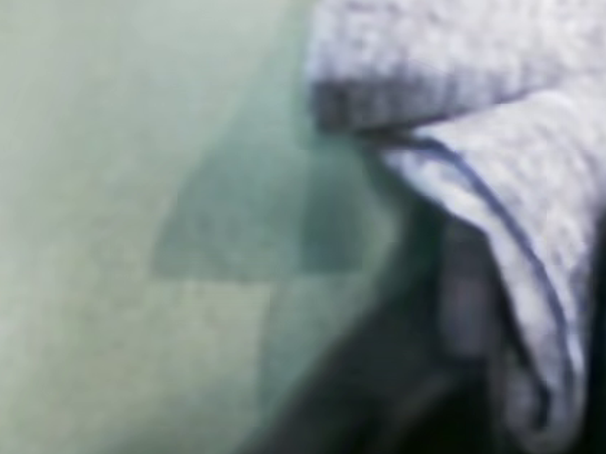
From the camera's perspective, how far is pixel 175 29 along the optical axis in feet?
0.421

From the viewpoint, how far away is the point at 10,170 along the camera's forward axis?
0.408 ft

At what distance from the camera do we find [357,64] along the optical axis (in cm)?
11.2

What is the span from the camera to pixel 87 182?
0.123 m

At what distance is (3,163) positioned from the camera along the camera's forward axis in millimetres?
125

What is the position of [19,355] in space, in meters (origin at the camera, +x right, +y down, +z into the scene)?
(-0.035, 0.017, 0.117)

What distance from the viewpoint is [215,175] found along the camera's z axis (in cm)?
12.1

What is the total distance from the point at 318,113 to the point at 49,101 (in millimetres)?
36

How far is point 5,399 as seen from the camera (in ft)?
0.378

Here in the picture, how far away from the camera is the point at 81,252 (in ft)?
0.394

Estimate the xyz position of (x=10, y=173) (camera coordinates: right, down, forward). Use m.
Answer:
(-0.037, -0.006, 0.124)

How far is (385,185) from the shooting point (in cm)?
11.7

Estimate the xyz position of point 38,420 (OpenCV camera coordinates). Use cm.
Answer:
(-3.2, 2.5, 11.4)
